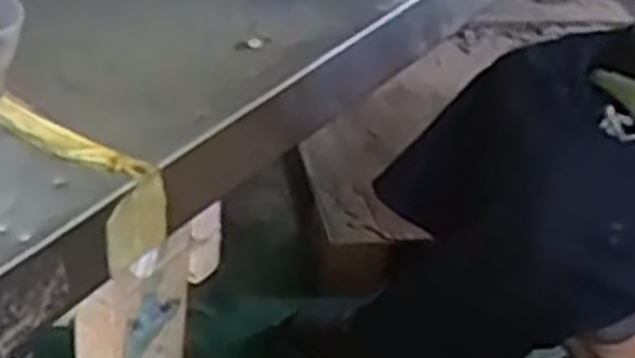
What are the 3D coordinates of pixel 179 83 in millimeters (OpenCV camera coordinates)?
(-85, -59, 601)

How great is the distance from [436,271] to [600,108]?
217 mm

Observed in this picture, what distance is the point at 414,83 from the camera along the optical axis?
5.640ft

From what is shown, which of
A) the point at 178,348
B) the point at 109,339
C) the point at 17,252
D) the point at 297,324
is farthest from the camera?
the point at 297,324

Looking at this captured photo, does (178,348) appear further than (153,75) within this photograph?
Yes

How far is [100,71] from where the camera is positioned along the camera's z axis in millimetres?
589

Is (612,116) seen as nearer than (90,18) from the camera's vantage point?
No

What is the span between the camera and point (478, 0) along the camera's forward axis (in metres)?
1.004

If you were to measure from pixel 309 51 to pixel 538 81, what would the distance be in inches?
15.03

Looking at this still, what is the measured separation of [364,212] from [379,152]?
0.672 feet

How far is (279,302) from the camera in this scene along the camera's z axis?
1395mm

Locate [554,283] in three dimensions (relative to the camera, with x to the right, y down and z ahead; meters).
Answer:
(0.210, 0.093, 0.888)

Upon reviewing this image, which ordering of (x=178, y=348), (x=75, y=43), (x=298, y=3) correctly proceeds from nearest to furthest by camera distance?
(x=75, y=43), (x=298, y=3), (x=178, y=348)

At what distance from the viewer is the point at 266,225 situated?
1550 mm

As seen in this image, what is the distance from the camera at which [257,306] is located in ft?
4.494

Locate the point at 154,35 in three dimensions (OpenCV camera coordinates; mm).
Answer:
(-108, -95, 644)

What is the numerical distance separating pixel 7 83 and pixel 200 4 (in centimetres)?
19.2

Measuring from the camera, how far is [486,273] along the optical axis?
0.922m

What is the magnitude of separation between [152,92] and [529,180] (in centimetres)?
42.1

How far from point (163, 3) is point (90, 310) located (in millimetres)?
267

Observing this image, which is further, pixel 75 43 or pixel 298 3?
pixel 298 3

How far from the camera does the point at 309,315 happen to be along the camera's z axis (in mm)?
1334

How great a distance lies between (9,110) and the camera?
544 mm
